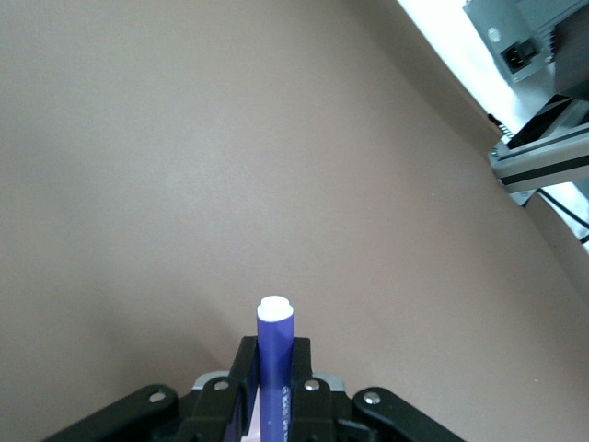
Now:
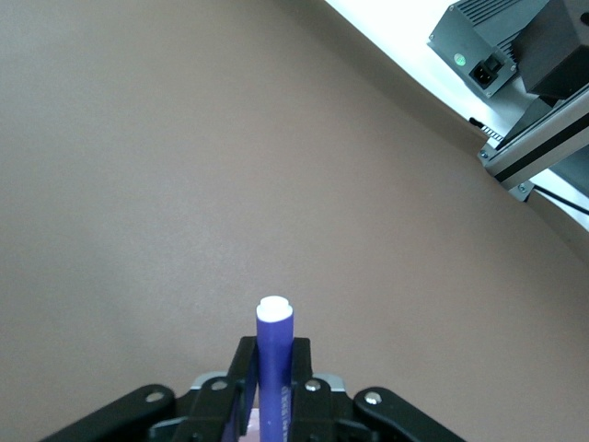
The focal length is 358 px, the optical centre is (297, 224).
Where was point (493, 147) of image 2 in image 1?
[505, 143]
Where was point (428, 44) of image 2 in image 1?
[464, 8]
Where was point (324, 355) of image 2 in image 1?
[313, 348]
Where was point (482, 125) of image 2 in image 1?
[500, 123]
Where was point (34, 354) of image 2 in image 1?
[59, 342]
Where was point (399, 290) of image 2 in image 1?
[388, 291]
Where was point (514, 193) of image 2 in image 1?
[515, 197]
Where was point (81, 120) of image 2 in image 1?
[81, 101]
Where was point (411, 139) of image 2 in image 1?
[425, 133]
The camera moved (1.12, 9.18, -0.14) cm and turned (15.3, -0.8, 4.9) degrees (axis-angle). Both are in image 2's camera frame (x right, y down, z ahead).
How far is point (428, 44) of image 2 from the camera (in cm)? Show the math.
Same point in image 1: (464, 8)
Lens distortion: small
Corrected for the turn = (464, 8) rotated by (-15.3, 0.8, -4.9) degrees = (437, 110)
Parallax in y = 110 - 44 = 66 px
Pixels from centre = 110 - 224 = -114 px
Depth = (focal length * move down - pixels from centre * move ahead) / parallax = (358 * 9.18 - (-114) * (-0.14)) / 66 = (3286.44 - 15.96) / 66 = 3270.48 / 66 = 49.6 cm
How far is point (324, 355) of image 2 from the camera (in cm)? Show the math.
Same point in image 1: (313, 348)
Lens distortion: small
Corrected for the turn = (313, 348) rotated by (-15.3, 0.8, -4.9) degrees = (337, 467)
Parallax in y = 467 - 355 = 112 px
Pixels from centre = 467 - 224 = 243 px
Depth = (focal length * move down - pixels from centre * move ahead) / parallax = (358 * 9.18 - 243 * (-0.14)) / 112 = (3286.44 - (-34.02)) / 112 = 3320.46 / 112 = 29.6 cm
